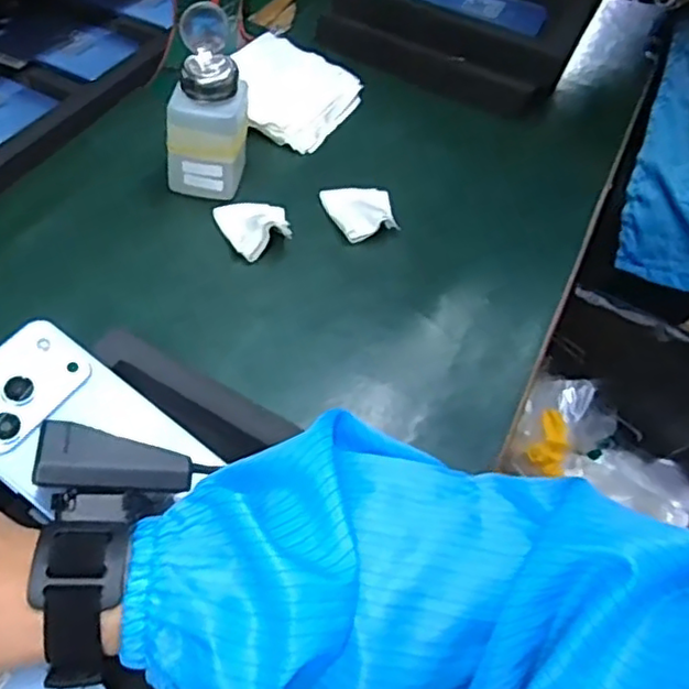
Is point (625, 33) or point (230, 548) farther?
point (625, 33)

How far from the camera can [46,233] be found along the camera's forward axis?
1.523 ft

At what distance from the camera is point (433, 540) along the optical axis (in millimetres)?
298

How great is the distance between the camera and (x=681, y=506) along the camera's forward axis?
2.400 feet

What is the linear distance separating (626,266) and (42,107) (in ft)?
2.13

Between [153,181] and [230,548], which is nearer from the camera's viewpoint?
[230,548]

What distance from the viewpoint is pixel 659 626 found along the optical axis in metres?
0.27

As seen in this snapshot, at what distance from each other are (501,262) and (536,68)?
197 mm

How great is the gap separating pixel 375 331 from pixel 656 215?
0.47 meters

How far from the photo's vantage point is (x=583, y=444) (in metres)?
0.77

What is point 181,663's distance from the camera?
0.884ft

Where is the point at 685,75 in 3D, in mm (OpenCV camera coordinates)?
(353, -285, 744)

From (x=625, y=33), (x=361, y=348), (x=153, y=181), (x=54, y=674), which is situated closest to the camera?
(x=54, y=674)

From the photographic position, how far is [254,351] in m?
0.45

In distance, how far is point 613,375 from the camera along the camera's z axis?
0.77 m

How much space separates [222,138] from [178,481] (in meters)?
0.26

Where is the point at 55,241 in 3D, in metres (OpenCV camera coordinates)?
(-0.199, -0.071, 0.460)

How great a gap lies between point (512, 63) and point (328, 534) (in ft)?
1.59

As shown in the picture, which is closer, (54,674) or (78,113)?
(54,674)

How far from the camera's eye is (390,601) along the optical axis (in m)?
0.28

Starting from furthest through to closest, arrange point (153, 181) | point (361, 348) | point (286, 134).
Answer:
point (286, 134), point (153, 181), point (361, 348)

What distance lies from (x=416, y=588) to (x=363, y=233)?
28.8cm

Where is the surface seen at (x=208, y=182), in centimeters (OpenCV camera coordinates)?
(-10.2, -12.2, 50.5)
